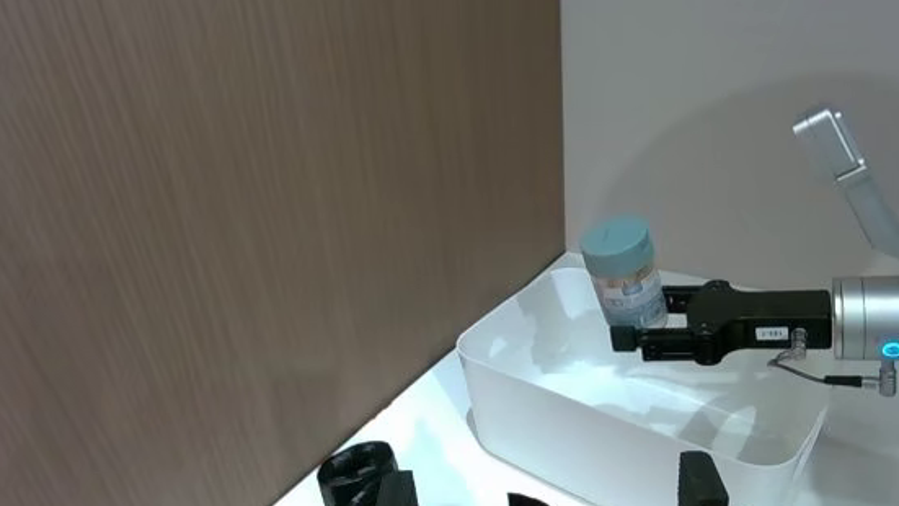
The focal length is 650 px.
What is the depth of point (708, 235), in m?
0.874
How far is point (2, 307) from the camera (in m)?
0.364
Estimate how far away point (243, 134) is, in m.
0.479
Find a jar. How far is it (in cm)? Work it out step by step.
Position in the image: (619, 252)
Opposite edges: (611, 220), (634, 325)
Size in the image = √((634 − 611)² + (325 − 220)²) = 107 px
Physical size ≈ 7.7 cm
Distance = focal length × physical size / size in the image = 650 × 7.7 / 107 = 46.8 cm
